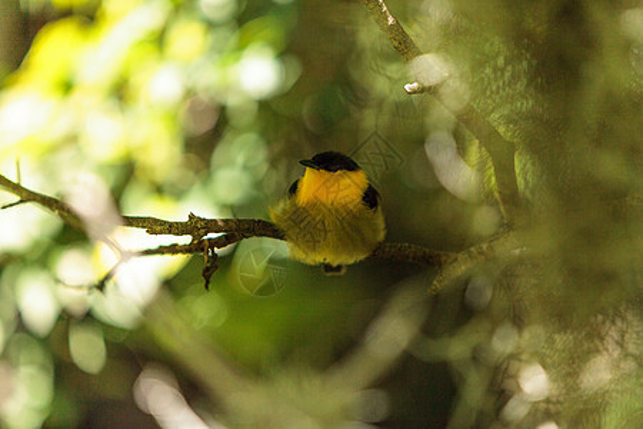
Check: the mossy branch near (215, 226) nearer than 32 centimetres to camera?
No
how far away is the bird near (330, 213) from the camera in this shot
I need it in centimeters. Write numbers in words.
Fifty-six centimetres
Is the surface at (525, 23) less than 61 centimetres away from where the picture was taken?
Yes
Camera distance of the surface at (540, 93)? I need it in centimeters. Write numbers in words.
Forty-four centimetres
